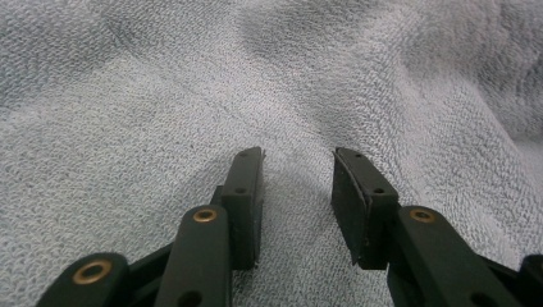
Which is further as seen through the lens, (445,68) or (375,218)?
(445,68)

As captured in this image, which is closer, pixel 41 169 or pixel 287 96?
pixel 41 169

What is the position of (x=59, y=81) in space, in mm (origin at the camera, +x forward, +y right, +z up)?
(120, -92, 32)

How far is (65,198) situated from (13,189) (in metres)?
0.02

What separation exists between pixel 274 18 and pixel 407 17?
78 millimetres

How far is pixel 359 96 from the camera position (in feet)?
0.49

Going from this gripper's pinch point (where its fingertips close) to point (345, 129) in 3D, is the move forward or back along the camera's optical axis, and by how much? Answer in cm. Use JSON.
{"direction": "forward", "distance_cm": 2.8}

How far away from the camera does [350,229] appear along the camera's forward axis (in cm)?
8.7

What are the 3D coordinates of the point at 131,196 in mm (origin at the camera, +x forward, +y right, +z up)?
(97, -49, -15)

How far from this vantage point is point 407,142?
142mm

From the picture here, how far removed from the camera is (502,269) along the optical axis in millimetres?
62

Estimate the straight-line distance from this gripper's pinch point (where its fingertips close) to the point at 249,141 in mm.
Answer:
27

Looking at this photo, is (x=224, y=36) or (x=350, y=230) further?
(x=224, y=36)

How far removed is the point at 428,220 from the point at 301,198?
5.3cm

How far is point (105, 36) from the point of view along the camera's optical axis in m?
0.15

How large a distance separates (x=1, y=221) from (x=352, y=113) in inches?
5.66

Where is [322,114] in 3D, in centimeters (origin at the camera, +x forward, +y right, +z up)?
(14.7, 2.7, 2.1)

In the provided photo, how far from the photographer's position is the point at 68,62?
0.12m

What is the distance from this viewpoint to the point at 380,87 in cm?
15.4

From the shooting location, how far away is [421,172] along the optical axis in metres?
0.14

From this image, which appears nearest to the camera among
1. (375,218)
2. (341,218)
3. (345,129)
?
(375,218)

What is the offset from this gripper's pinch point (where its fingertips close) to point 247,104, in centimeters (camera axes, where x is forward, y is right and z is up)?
(2.9, -2.2, 3.3)

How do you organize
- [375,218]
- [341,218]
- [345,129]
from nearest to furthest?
[375,218] < [341,218] < [345,129]

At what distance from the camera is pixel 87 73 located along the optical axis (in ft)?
0.42

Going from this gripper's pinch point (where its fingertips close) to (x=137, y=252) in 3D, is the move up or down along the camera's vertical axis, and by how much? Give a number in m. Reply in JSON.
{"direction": "down", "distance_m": 0.024}

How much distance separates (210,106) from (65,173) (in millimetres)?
65

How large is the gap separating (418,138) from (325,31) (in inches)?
3.14
